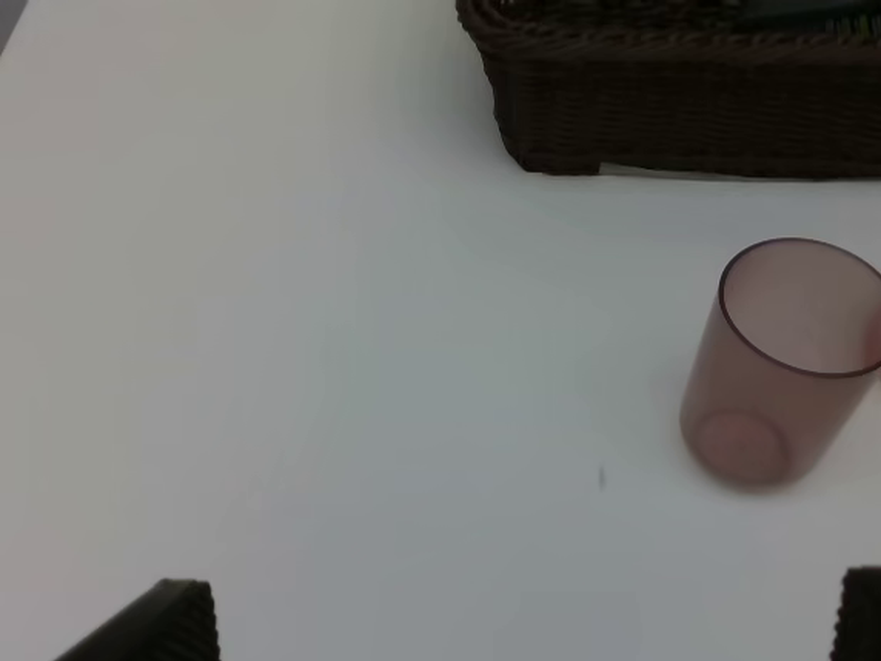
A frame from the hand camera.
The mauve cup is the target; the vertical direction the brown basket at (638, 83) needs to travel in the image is down.
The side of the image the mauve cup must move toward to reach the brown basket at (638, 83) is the left.
